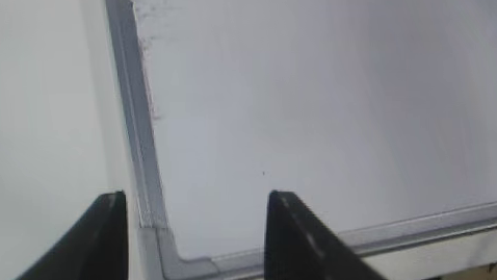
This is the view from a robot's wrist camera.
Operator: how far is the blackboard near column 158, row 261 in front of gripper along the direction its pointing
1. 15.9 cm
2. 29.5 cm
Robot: 1.
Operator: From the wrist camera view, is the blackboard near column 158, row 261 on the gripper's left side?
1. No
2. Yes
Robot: 2.
